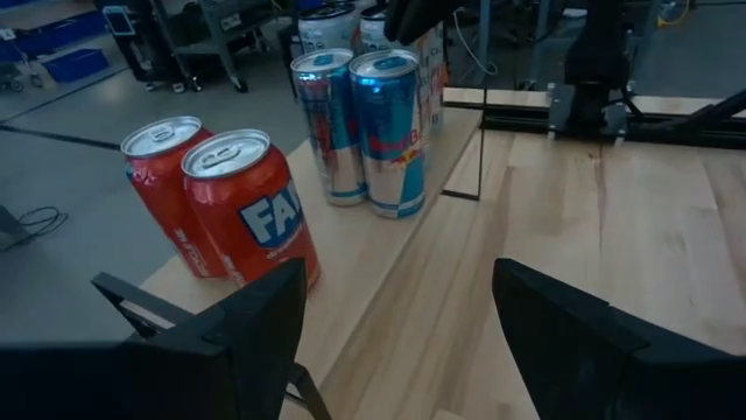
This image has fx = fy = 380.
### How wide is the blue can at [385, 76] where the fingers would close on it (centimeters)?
About 4.9 centimeters across.

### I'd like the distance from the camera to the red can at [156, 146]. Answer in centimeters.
The red can at [156, 146] sits about 24.5 centimeters away.

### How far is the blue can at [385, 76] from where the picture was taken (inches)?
Somewhere near 10.2 inches.

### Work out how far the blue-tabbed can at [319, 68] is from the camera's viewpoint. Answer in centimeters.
Close to 28.8 centimeters.

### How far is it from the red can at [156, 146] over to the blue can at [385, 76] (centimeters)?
Around 15.8 centimeters, point to point.

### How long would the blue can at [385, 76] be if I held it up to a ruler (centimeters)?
I'd guess 13.7 centimeters.

